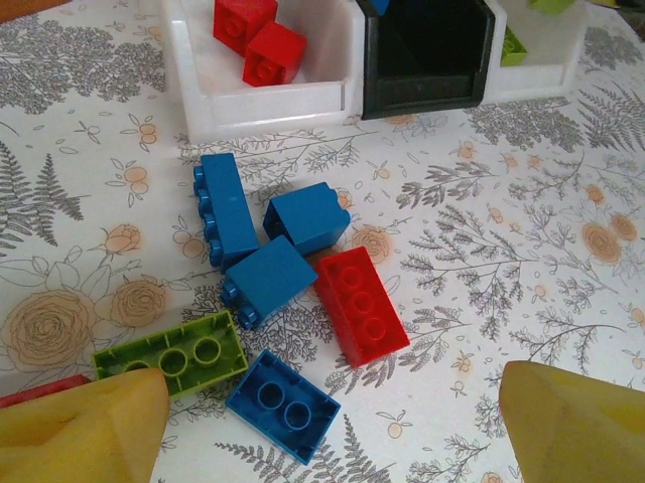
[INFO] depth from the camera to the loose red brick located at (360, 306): 22.6 cm.
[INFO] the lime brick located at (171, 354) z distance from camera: 18.9 cm.
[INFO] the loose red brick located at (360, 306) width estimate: 3.6 cm.
